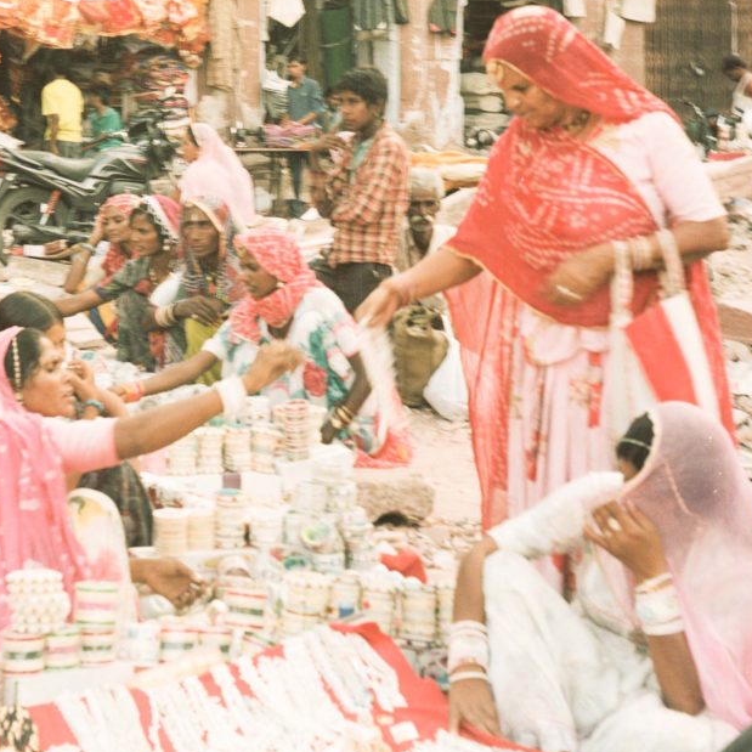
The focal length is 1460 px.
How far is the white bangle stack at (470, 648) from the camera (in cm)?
291.4
